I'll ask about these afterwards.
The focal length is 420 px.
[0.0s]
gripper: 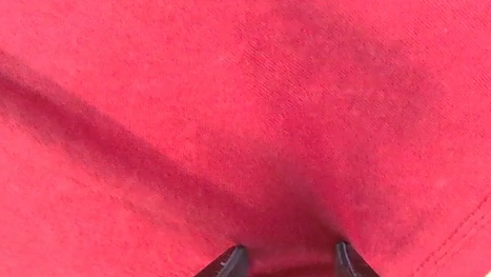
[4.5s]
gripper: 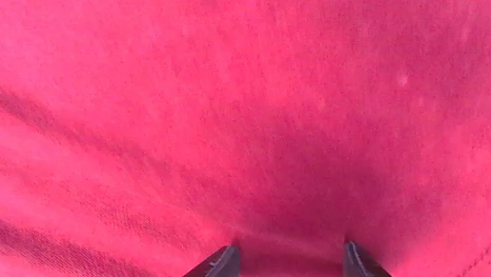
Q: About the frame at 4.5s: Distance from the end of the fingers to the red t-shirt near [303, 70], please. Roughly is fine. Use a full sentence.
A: The separation between the fingertips and the red t-shirt near [303, 70] measures 7 cm.
